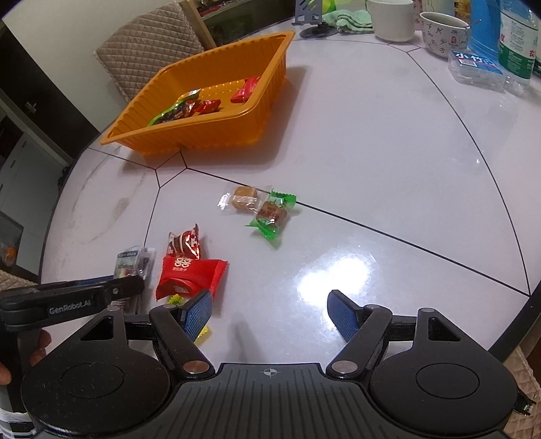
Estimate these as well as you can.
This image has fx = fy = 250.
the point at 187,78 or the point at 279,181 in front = The point at 279,181
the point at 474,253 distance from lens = 15.5 centimeters
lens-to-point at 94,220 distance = 33.4 centimeters
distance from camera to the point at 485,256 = 15.0 centimeters
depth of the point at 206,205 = 26.1 centimeters
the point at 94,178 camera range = 40.1 centimeters
